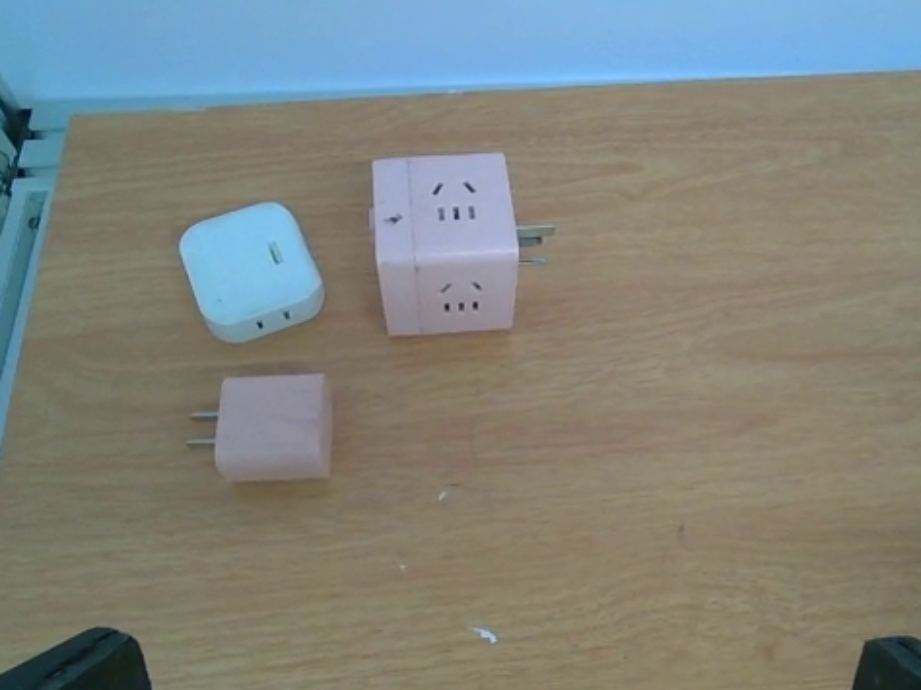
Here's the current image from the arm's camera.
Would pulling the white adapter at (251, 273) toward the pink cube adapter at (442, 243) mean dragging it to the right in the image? Yes
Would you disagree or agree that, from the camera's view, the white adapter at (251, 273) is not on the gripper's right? Agree
